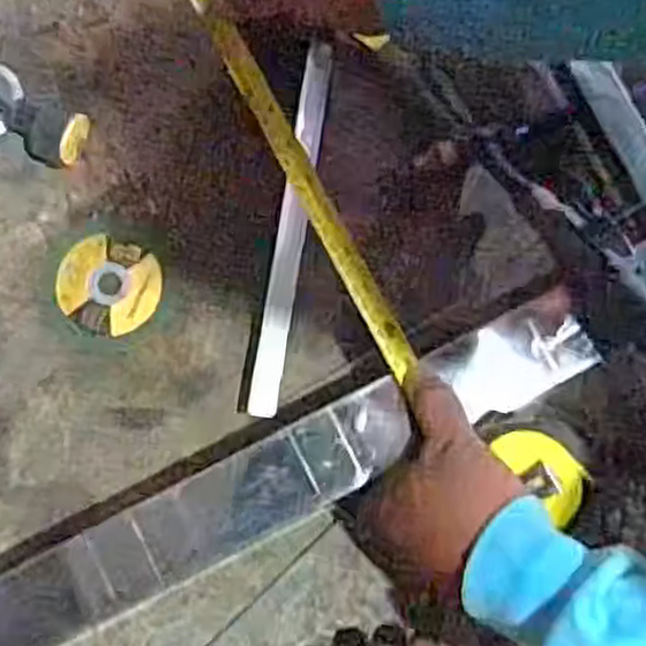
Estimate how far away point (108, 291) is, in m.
0.558
